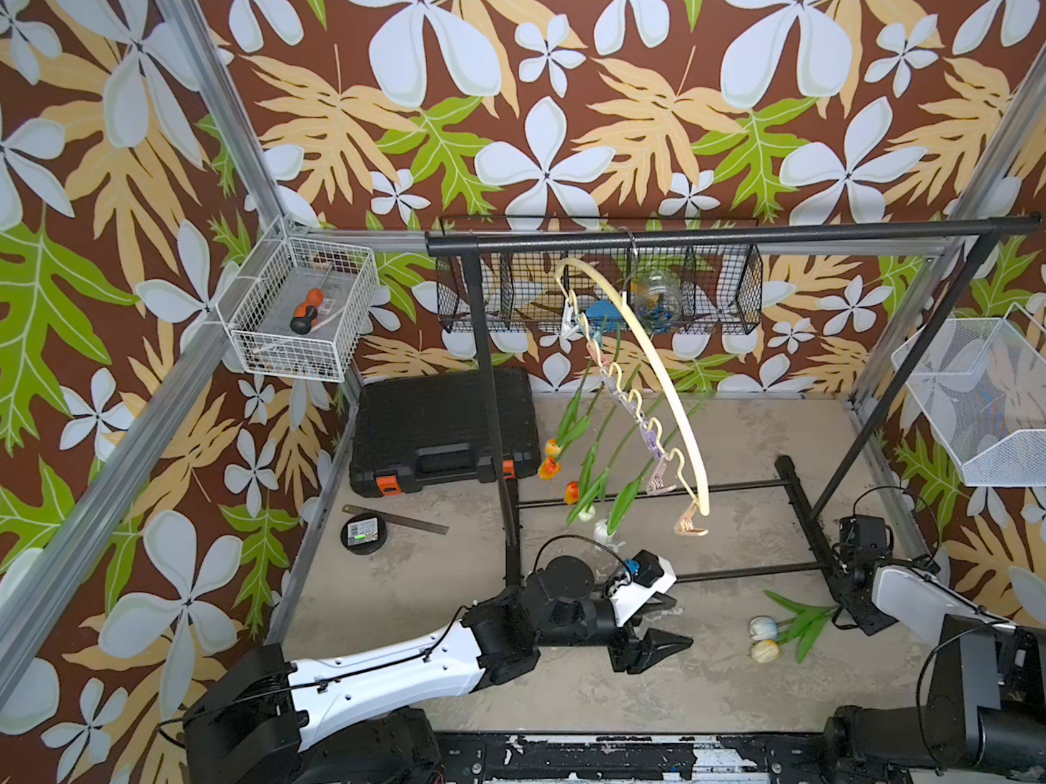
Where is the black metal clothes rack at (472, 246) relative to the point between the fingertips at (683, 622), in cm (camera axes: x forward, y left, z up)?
-18.2, 23.8, 42.1
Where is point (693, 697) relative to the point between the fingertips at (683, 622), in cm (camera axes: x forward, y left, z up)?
14.4, -4.2, -16.6
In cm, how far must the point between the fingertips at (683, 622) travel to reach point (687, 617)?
23.2
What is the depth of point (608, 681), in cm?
83.8
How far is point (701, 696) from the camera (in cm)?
82.7
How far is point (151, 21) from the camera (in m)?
0.674
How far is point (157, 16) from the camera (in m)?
0.687
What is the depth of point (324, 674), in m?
0.460
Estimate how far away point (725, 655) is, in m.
0.866
